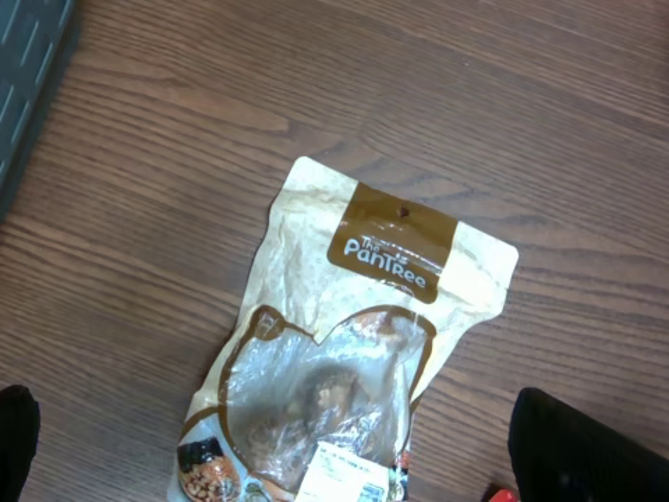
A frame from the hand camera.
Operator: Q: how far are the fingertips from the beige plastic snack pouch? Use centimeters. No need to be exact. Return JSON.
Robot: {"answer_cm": 19}
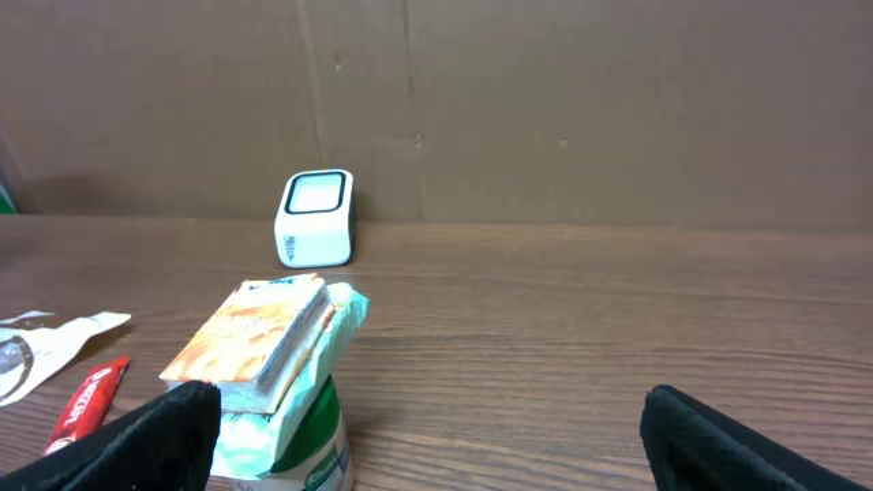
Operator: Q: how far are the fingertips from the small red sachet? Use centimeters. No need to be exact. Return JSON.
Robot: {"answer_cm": 37}
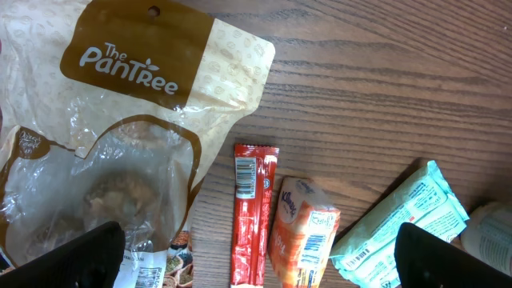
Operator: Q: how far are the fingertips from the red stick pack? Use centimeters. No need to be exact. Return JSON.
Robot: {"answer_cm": 10}
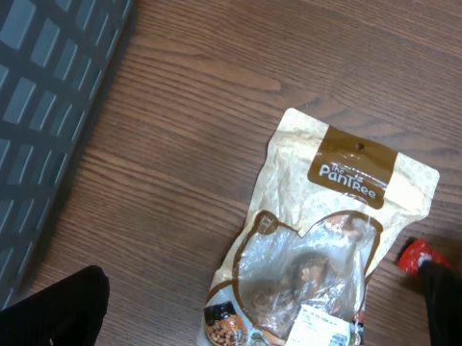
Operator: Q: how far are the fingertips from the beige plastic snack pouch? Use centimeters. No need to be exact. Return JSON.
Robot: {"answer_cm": 19}
